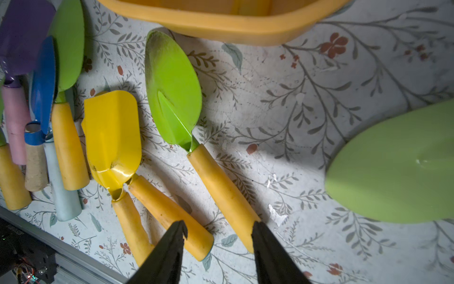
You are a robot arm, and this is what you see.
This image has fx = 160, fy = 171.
Q1. Shift needed to aim at the bright green shovel at (67, 27), excluding any forward motion? [centimetres] Roughly is fine.
A1. Left: 16 cm, up: 11 cm

Q2. Should the TCP slide left or right to align with the wooden handle at (240, 215)?
A2. Right

Q3. Determine the axial distance between the fingertips and the wooden handle at (240, 215). [centimetres] Roughly is fine.
A3. 3 cm

Q4. remaining gripper advance to the bright green shovel at (67, 27)? [centimetres] Roughly is fine.
A4. 13 cm

